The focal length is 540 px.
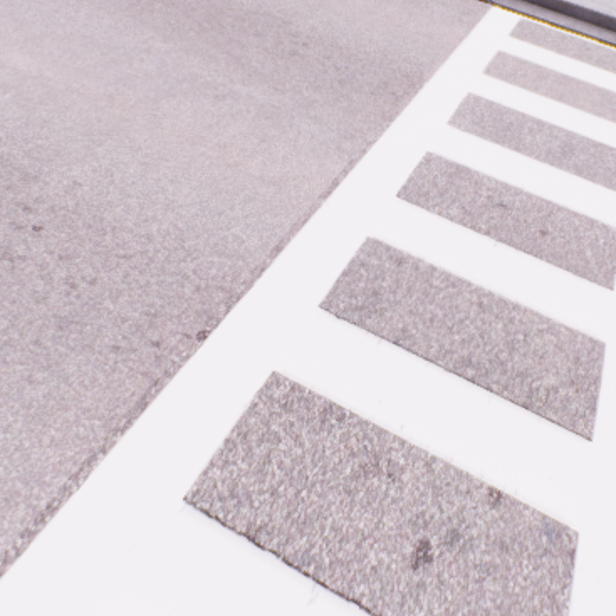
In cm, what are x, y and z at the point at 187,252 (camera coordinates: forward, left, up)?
(381, 83, 41)

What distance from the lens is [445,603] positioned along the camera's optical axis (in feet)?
8.67

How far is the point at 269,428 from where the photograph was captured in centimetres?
308

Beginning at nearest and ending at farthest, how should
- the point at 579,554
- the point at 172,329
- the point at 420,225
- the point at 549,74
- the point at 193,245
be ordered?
the point at 579,554 < the point at 172,329 < the point at 193,245 < the point at 420,225 < the point at 549,74

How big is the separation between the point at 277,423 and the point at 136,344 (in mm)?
971

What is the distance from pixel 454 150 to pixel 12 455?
4.18 m

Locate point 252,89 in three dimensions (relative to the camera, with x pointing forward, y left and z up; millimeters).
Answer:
(5205, 542, 2194)

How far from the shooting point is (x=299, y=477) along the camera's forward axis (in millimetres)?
2937

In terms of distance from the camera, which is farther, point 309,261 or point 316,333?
point 309,261

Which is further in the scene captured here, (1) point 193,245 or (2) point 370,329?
(1) point 193,245

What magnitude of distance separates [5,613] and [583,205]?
4.84m

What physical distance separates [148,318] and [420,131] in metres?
3.21

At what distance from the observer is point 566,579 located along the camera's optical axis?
108 inches

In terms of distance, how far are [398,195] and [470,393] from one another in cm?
187

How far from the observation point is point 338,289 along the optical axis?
3.74 metres

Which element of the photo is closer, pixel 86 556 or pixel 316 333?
pixel 86 556

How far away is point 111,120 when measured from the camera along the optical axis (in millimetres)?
4642

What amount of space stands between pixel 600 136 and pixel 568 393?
351 centimetres

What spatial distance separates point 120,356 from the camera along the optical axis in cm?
327

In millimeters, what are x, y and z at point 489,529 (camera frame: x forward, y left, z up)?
(2860, -951, -1128)

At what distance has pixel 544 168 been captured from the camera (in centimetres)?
494

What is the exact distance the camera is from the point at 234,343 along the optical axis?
3.40 metres

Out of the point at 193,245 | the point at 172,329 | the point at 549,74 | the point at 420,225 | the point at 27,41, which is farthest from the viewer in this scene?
the point at 549,74
